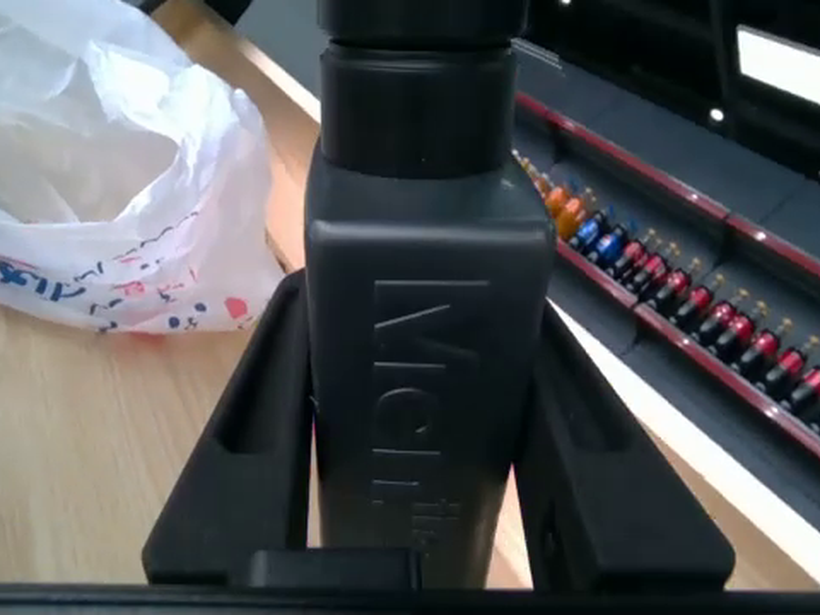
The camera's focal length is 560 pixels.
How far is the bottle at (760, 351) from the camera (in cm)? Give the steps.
Actual size: about 22.2 cm
Edges: (742, 374), (787, 318)
Apparent size = sqrt((787 - 742)^2 + (374 - 318)^2) = 72 px
Distance from the camera = focal length * actual size / apparent size = 560 * 22.2 / 72 = 172.7 cm
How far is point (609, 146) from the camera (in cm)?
210.0
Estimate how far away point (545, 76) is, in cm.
257.5
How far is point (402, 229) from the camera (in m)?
0.075
